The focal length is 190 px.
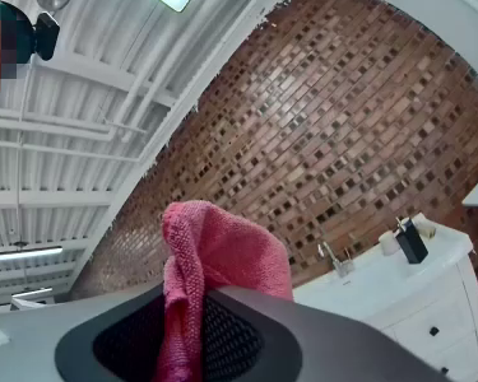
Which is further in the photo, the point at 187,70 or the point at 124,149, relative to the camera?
the point at 124,149

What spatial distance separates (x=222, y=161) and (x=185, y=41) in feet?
3.365

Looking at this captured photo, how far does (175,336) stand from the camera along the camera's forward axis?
8.4 cm

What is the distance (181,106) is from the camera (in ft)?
5.497

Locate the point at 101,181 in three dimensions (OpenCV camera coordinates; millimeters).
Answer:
(-1961, -135, 2307)

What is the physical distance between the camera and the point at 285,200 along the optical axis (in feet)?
4.225

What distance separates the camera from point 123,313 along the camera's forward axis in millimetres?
58

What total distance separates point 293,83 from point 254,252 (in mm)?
1407

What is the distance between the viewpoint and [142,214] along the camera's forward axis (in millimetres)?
2070

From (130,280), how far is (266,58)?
116.89 inches

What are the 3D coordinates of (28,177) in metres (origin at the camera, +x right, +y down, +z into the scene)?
(-2.447, -0.152, 1.423)

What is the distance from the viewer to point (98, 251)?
2807mm

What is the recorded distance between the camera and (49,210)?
1.976m

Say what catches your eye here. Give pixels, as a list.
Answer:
- dispenser (408, 241)

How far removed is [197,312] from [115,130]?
1.915 meters

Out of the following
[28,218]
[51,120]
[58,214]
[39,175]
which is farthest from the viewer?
[58,214]

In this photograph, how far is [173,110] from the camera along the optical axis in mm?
1640

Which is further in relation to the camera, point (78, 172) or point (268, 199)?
point (78, 172)
